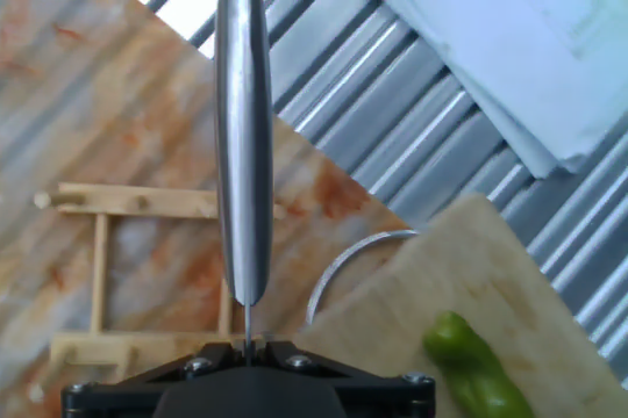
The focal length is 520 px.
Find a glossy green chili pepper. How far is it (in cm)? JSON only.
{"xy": [490, 398], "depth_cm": 39.2}
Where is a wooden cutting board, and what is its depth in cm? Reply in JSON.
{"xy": [463, 271], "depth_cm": 41.9}
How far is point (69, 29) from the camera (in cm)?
38.3
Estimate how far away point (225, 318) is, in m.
0.400
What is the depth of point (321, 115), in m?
0.416
